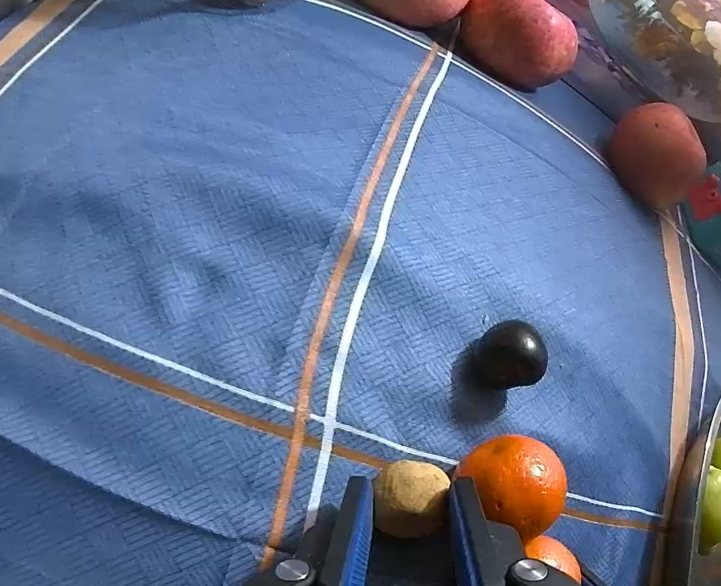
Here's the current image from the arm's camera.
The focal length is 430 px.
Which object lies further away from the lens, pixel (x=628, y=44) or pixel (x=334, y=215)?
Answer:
pixel (x=628, y=44)
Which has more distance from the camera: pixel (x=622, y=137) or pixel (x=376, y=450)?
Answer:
pixel (x=622, y=137)
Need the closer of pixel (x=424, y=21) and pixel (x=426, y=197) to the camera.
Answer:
pixel (x=426, y=197)
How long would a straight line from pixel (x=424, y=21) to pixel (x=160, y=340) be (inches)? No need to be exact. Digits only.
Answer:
9
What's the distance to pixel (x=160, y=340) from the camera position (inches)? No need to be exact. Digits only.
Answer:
5
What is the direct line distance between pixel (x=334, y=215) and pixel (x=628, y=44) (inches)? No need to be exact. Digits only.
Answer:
11
